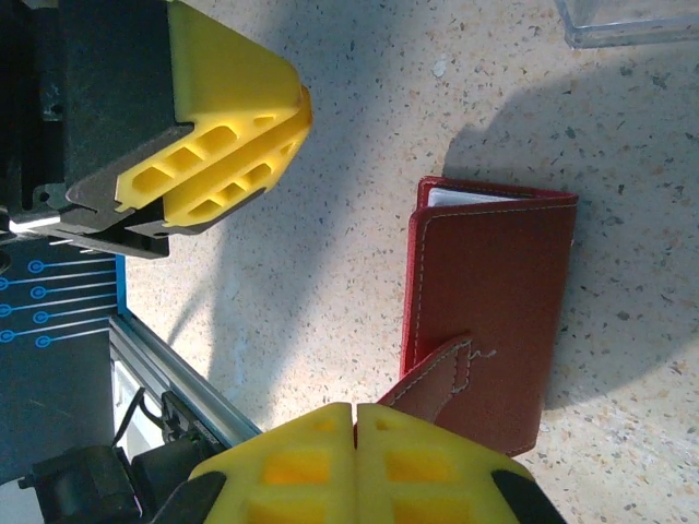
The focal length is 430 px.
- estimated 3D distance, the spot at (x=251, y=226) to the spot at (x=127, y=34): 23.1 cm.
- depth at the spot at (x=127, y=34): 11.2 cm.
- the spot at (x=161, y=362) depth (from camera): 51.3 cm.
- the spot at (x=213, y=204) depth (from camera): 15.8 cm.
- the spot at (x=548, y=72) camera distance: 17.2 cm.
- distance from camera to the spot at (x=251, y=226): 33.9 cm.
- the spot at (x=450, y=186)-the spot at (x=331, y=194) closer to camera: The spot at (x=450, y=186).
